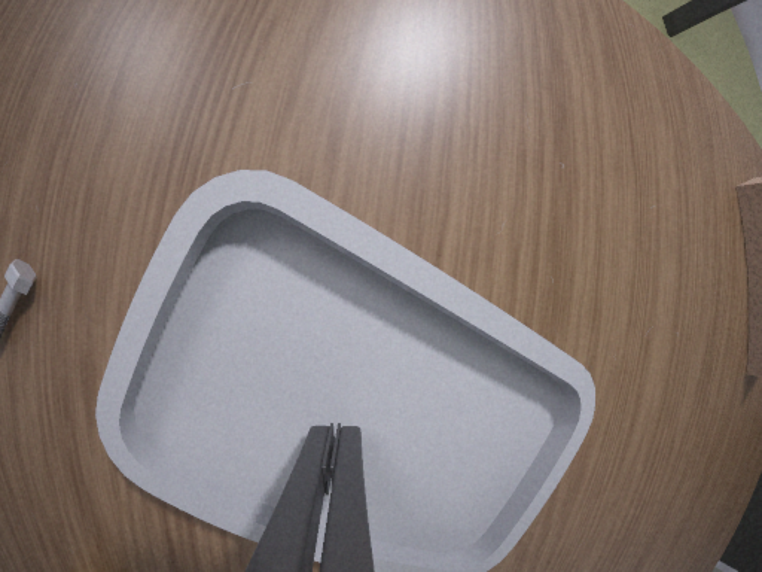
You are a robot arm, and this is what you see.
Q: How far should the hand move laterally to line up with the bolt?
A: 9 centimetres left
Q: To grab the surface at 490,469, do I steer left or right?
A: right
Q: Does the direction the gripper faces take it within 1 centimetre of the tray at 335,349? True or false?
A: false
